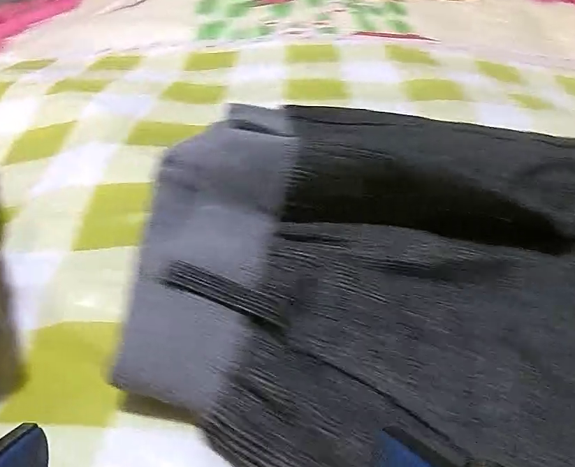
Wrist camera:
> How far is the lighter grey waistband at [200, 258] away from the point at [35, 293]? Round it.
10 cm
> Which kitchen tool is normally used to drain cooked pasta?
A colander
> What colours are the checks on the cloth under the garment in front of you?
Yellow-green and white
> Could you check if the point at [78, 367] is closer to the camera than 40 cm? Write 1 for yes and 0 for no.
1
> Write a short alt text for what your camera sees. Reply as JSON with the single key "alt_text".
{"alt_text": "A dark garment with a lighter band lying on a checked cloth"}
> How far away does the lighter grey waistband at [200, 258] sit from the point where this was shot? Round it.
21 cm
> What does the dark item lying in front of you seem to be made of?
It seems to be made of woven fabric, perhaps denim.
